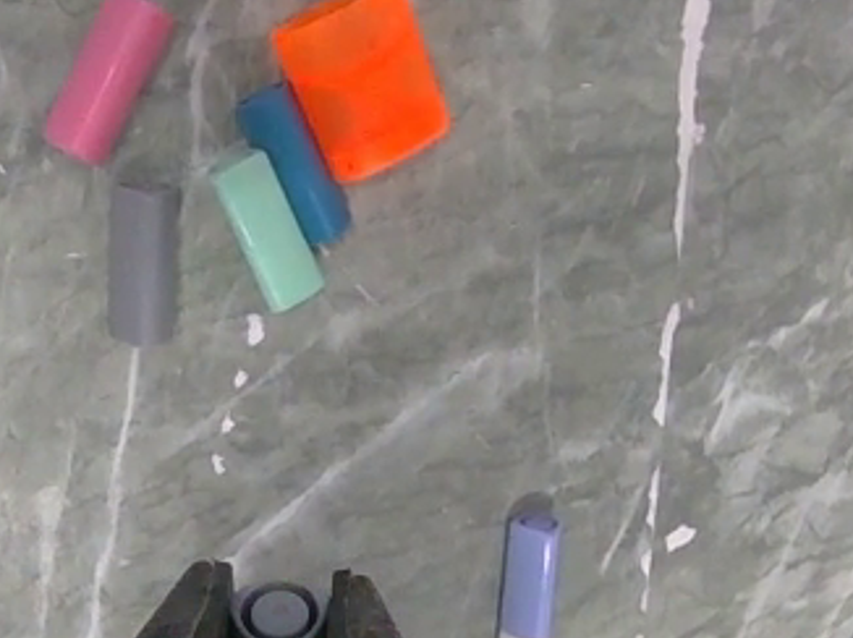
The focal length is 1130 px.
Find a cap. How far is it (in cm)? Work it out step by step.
Position in the image: (351, 45)
Endpoints: (331, 1), (400, 159)
Apparent size = sqrt((400 - 331)^2 + (159 - 1)^2) = 172 px
Physical size: about 3.2 cm
Distance = focal length * physical size / apparent size = 1130 * 3.2 / 172 = 21.0 cm
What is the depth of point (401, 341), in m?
0.248
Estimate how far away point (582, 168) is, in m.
0.246
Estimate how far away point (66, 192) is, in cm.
21.6
